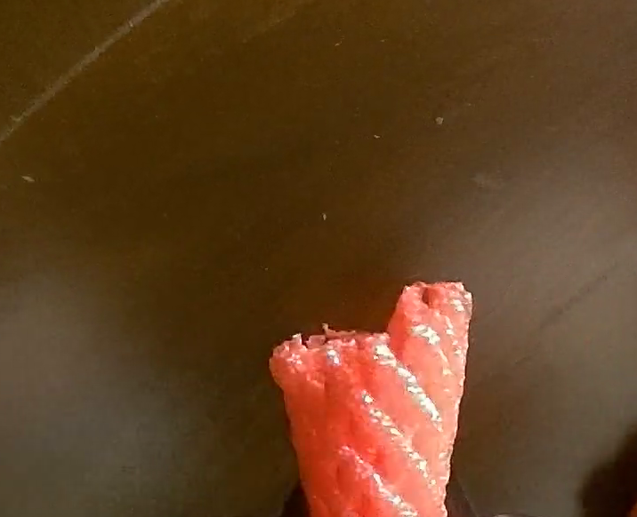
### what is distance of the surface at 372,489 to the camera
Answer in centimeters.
11 cm

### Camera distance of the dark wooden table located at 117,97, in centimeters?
20 cm

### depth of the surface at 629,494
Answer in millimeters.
197 mm

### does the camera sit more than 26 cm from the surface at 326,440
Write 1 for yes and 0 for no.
0

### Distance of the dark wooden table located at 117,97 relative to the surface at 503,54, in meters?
0.12 m

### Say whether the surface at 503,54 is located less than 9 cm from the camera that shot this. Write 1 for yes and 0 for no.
0

